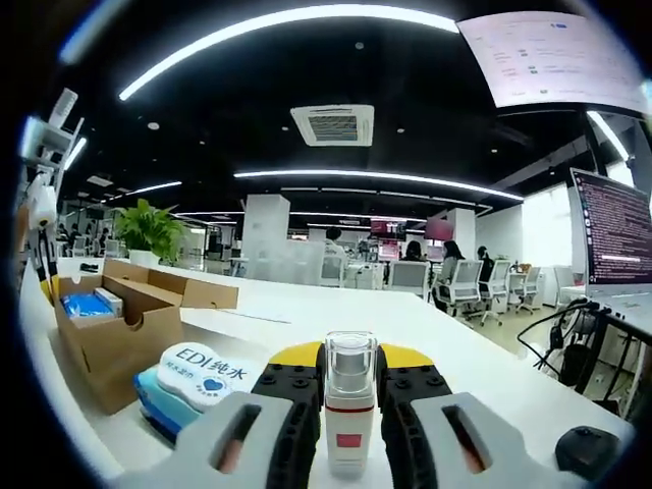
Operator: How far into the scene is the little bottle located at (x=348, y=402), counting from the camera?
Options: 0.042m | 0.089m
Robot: 0.089m
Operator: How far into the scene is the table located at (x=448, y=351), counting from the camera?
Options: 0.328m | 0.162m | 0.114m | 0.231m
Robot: 0.328m
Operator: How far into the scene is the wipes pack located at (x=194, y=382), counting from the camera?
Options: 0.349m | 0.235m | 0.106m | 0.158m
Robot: 0.106m
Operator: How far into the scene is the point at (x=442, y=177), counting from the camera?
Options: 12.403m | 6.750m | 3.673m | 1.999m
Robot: 3.673m
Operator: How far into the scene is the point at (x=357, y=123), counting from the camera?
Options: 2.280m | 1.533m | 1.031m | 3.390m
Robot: 2.280m
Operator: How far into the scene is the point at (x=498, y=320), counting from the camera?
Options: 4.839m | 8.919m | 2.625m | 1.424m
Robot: 2.625m
